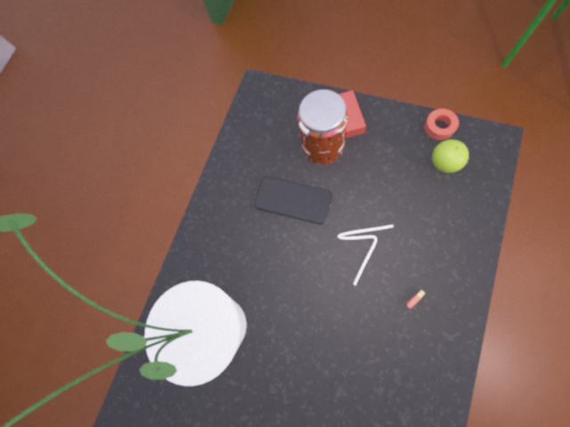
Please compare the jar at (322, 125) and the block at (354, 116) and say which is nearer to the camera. The jar.
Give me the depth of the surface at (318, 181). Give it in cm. Roughly 66.7 centimeters.
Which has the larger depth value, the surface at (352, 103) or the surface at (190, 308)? The surface at (352, 103).
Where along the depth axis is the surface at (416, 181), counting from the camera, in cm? Roughly 64.2 centimeters.
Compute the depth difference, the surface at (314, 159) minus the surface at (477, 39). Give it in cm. Roughly -99.7 centimeters.
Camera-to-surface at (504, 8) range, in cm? Roughly 168.3 centimeters.
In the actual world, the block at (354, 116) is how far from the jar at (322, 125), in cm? Roughly 15.6 centimeters.
